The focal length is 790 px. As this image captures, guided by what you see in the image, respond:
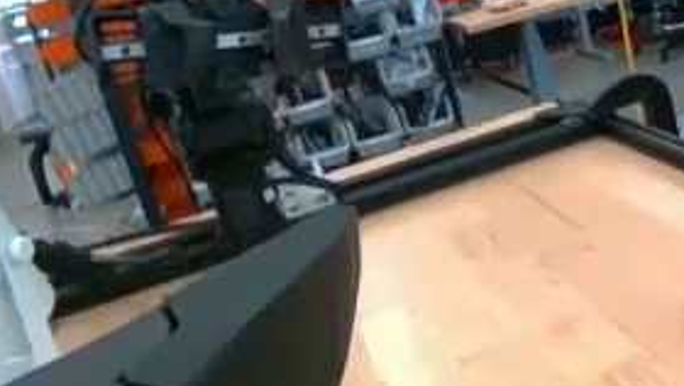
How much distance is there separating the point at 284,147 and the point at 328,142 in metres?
1.638

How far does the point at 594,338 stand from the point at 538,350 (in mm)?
34

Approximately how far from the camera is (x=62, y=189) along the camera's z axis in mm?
4753

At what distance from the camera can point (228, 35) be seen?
0.592 metres

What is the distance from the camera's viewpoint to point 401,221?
0.739 meters

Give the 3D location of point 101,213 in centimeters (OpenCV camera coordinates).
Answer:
(-101.3, 7.6, 369.2)

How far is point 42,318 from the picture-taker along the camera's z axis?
61.4 cm

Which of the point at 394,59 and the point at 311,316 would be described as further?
the point at 394,59

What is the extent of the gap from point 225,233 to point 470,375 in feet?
1.176

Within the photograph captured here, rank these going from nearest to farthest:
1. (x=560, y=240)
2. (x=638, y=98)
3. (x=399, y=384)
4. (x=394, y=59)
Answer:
(x=399, y=384), (x=560, y=240), (x=638, y=98), (x=394, y=59)

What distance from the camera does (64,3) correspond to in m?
2.778

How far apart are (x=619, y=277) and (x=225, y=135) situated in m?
0.374

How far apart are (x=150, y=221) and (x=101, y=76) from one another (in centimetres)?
50.1

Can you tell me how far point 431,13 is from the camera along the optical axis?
2.317 m

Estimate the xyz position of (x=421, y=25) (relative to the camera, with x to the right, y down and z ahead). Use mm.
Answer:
(235, -492, 2304)

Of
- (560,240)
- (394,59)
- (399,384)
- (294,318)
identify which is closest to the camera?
(294,318)

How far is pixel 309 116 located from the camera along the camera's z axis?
2.391 meters

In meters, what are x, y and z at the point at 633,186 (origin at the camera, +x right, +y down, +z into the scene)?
(0.246, -0.004, 0.644)

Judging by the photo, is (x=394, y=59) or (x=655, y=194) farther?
(x=394, y=59)

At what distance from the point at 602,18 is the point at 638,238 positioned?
13.583 feet

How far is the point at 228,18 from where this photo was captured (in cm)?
60.2

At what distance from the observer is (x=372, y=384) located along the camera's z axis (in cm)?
49.5

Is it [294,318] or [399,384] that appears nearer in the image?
[294,318]
